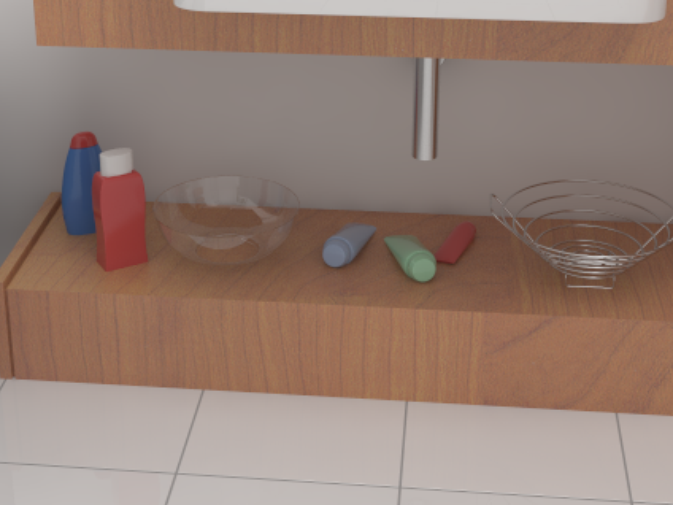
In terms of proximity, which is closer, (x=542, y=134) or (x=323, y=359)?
(x=323, y=359)

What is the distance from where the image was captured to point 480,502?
2074 mm

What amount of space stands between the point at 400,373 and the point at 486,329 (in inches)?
6.3

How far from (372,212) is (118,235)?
0.48 m

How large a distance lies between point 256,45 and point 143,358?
58 centimetres

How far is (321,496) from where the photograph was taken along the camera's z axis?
6.84 feet

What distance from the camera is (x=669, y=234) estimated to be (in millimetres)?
2280

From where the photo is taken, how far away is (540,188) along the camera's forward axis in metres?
2.51

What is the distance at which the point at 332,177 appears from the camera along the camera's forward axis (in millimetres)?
2535

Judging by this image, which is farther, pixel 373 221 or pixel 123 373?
pixel 373 221

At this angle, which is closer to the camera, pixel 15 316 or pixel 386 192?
pixel 15 316

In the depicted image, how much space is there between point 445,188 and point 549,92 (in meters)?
0.26

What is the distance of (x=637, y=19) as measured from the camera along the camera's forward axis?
5.90 ft

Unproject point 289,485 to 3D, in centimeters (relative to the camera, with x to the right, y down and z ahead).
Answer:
(-7, 34, 211)

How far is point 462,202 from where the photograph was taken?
8.32 ft

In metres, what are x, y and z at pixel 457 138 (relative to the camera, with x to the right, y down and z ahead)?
(0.21, -0.20, 2.48)

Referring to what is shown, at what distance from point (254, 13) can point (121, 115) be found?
1.85ft

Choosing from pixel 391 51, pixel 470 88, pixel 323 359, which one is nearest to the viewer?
pixel 391 51

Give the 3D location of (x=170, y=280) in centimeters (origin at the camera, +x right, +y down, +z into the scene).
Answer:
(-27, 4, 231)

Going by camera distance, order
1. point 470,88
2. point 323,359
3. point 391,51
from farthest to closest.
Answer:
1. point 470,88
2. point 323,359
3. point 391,51

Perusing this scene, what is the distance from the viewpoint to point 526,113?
8.03ft

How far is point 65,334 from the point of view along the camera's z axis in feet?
7.58

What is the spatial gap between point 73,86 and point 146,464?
2.39 ft
